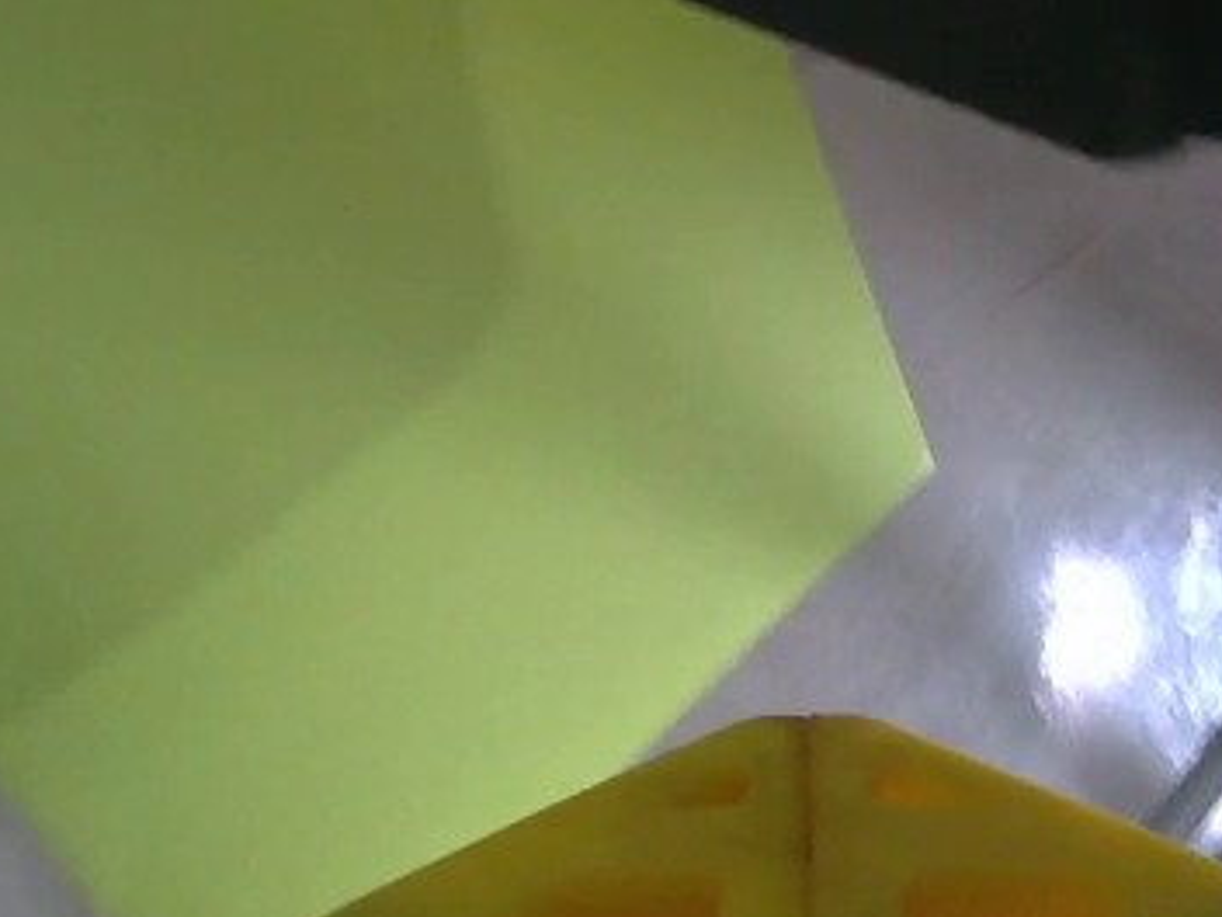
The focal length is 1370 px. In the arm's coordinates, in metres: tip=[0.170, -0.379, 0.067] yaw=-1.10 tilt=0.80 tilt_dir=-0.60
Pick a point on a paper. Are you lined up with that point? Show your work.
Paper: pixel (296, 335)
Going straight down, the gripper lands at: (461, 613)
Error right in the picture: about -0.015 m
Error up in the picture: about 0.028 m
Picture right, in the arm's axes = (cos(yaw), sin(yaw)) = (cos(-1.10), sin(-1.10)) = (0.454, -0.891)
Picture up, in the arm's axes = (-sin(yaw), cos(yaw)) = (0.891, 0.454)
Move = error right * picture right + error up * picture up = -0.015 * (0.454, -0.891) + 0.028 * (0.891, 0.454) = (0.018, 0.026) m
Target = tip + move = (0.170, -0.379) + (0.018, 0.026) = (0.188, -0.353) m
Distance to move = sqrt(0.018^2 + 0.026^2) = 0.032 m
Lined up (within 0.02 m)? 0.032 >= 0.02, so no
